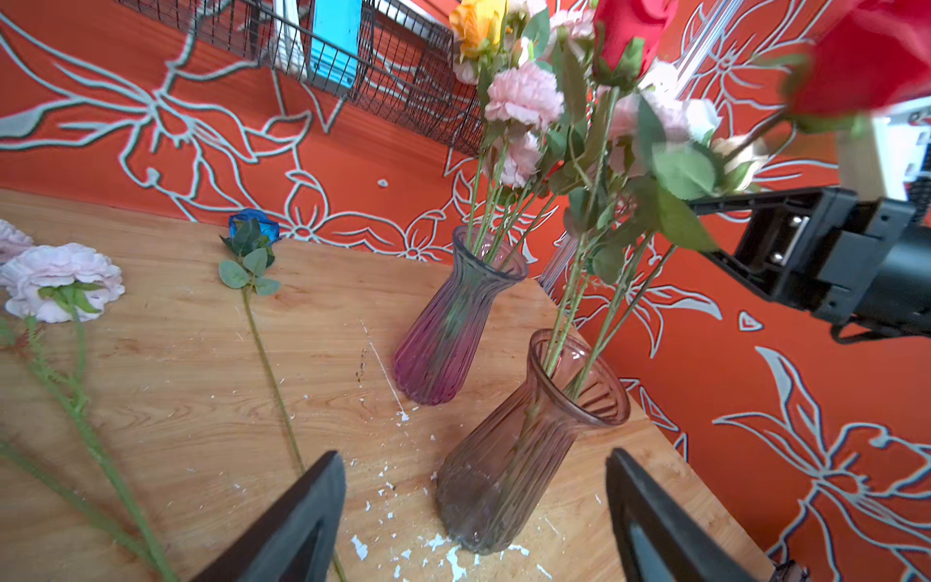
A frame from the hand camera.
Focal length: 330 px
move to the green stem at (102, 522) in tool frame (cm)	left 27.0, down 16.6, forward 7.6
the purple vase at (434, 354) forward distance from tips along the gripper's axis (cm)	27.2
the purple vase at (434, 354) left/right of gripper	left
